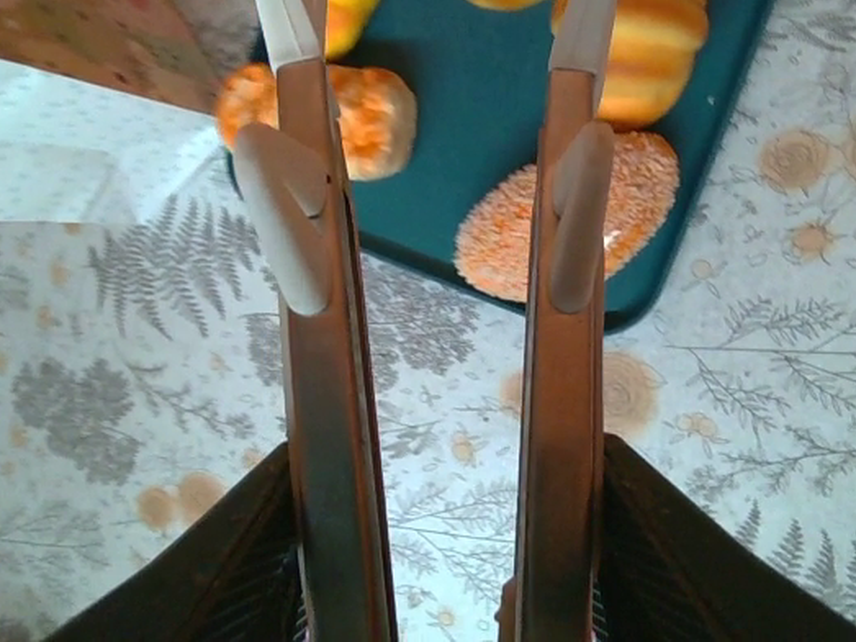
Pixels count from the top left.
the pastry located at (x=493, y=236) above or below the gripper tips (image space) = above
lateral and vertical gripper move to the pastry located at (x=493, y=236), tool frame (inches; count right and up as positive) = [0.9, -2.1]
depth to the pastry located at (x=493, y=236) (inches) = 11.5
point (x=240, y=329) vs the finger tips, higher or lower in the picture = higher
